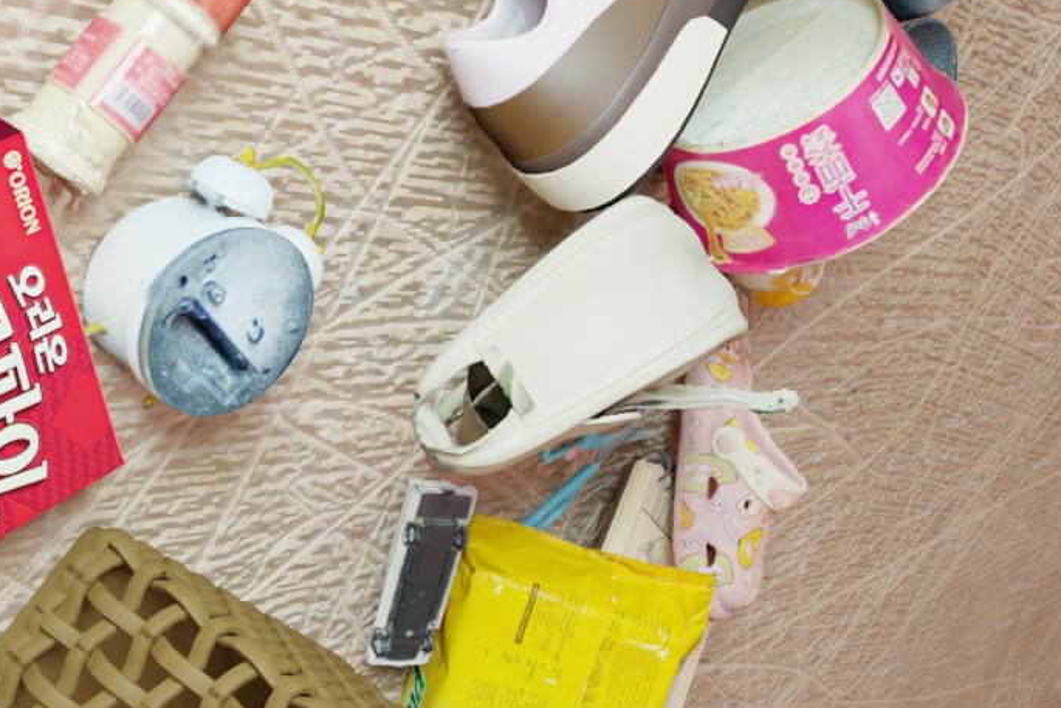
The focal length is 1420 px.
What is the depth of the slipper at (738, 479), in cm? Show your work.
Opposite edges: (740, 340), (722, 619)
Real size parallel to the image plane ≈ 18.6 cm
Apparent size = √((740 − 722)² + (619 − 340)²) = 280 px
Depth = focal length × real size / apparent size = 1420 × 18.6 / 280 = 94.3 cm
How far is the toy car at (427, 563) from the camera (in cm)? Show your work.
Opposite edges: (445, 481), (392, 667)
Real size parallel to the image plane ≈ 10.8 cm
Apparent size = √((445 − 392)² + (667 − 481)²) = 193 px
Depth = focal length × real size / apparent size = 1420 × 10.8 / 193 = 79.5 cm
